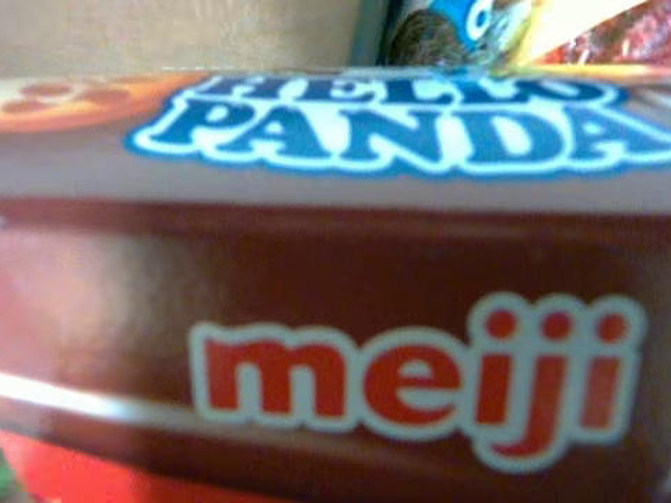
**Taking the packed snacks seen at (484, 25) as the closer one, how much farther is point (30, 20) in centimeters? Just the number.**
4.4

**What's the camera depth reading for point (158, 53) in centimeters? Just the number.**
23.5

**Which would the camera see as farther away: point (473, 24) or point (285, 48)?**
point (285, 48)

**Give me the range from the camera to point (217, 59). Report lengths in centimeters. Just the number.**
23.8

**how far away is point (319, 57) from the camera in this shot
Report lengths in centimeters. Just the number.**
24.1

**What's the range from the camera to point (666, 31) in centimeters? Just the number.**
20.1

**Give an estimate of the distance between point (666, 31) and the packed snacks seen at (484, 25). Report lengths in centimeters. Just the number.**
8.9

